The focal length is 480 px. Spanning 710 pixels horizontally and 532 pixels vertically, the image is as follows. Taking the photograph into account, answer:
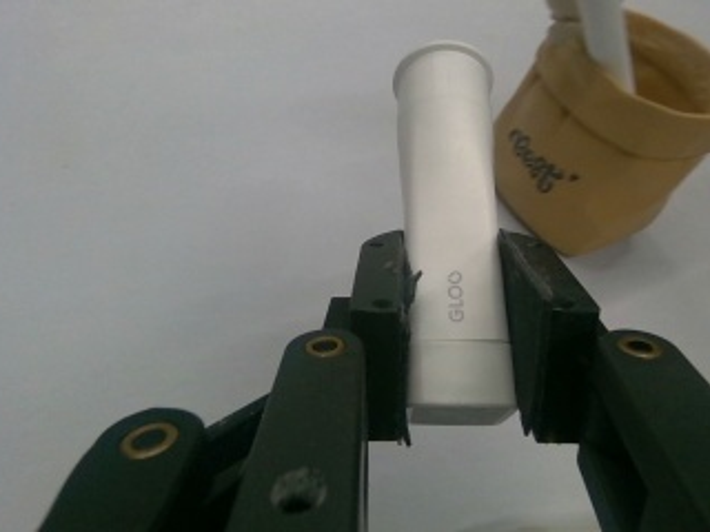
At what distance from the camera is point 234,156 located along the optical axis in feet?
0.733

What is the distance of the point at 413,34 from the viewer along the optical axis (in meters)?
0.319

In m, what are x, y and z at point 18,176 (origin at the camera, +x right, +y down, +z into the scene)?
(-0.131, -0.035, 0.202)

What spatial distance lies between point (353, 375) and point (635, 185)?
0.512 ft

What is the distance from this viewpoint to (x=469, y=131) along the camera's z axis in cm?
9.8

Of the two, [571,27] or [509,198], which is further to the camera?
[509,198]

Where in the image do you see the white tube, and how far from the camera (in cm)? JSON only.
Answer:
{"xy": [447, 238], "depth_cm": 8.8}

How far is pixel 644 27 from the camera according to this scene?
191mm

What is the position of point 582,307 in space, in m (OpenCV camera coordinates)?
(0.032, 0.006, 0.065)

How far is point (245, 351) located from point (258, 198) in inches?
2.86

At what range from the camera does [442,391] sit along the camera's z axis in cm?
7.9

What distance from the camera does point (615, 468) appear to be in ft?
0.193

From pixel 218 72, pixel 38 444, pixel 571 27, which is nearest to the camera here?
pixel 38 444

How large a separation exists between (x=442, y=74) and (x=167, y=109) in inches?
6.90

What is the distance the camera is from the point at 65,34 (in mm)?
267

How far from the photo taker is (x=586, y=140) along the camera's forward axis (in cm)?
16.9

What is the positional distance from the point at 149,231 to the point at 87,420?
0.073m

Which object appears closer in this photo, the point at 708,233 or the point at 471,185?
the point at 471,185
